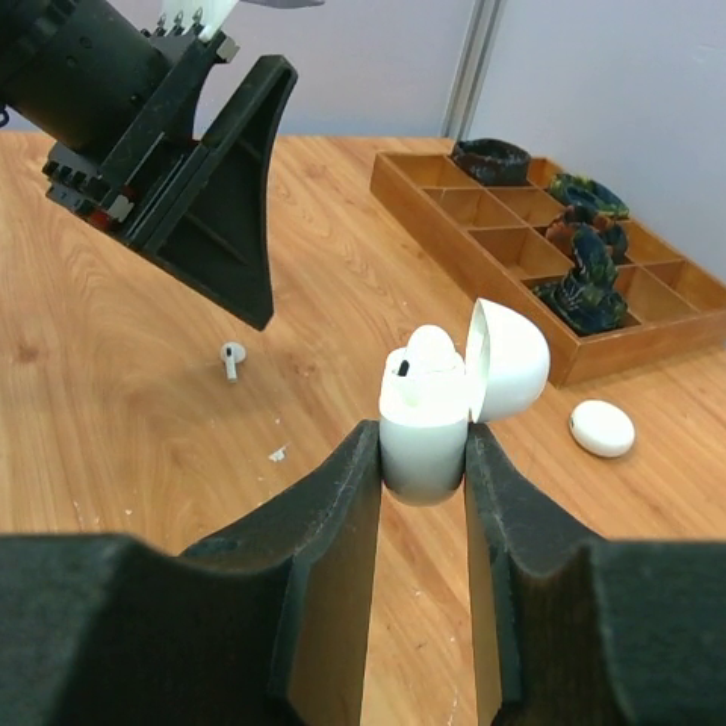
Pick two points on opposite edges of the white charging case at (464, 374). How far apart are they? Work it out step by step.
True span ≈ 4.7 cm
Edges: (383, 466), (518, 315)
Span in pixels = √((518 − 383)² + (466 − 315)²) = 203 px
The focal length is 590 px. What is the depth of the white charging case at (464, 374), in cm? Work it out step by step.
Distance from the camera = focal length × true span ÷ span in pixels = 590 × 4.7 ÷ 203 = 13.7 cm
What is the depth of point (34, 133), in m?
0.583
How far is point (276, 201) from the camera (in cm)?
60.6
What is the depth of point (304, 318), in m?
0.472
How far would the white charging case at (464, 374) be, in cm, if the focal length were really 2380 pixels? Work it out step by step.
Distance from the camera = focal length × true span ÷ span in pixels = 2380 × 4.7 ÷ 203 = 55.1 cm
